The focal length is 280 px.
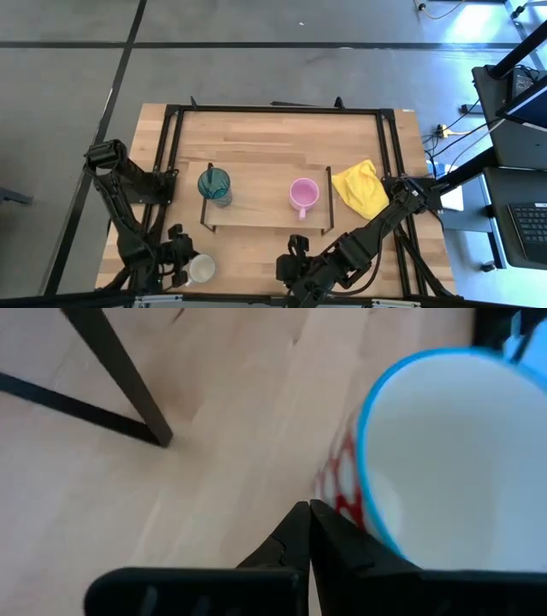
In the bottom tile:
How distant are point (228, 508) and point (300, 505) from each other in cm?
8.3

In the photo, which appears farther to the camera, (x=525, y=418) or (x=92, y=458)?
(x=92, y=458)

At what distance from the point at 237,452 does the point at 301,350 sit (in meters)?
0.10

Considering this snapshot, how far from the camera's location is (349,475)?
0.09 metres

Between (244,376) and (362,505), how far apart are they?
14.8cm

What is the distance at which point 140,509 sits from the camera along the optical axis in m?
0.16

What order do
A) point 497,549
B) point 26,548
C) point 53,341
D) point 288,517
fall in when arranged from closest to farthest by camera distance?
point 288,517 < point 497,549 < point 26,548 < point 53,341

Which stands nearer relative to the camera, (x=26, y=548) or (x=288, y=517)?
(x=288, y=517)

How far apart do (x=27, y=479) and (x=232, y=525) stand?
0.12 metres

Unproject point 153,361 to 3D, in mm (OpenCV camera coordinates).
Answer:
(-85, -72, 191)

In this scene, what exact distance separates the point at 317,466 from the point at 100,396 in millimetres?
150

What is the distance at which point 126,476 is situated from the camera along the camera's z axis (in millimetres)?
166

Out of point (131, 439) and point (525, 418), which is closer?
point (525, 418)

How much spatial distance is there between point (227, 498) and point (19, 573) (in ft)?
0.38

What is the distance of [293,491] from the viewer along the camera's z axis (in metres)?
0.18

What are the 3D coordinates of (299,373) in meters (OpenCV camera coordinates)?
(0.018, -0.069, 0.207)

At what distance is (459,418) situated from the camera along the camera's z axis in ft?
0.38

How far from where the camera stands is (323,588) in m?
0.08

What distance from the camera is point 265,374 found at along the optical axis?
0.664ft

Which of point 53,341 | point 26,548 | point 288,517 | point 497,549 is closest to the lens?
point 288,517

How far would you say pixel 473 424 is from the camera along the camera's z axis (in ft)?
0.38

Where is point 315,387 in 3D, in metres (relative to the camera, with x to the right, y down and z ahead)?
(0.030, -0.058, 0.206)

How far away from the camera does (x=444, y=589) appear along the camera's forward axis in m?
0.04
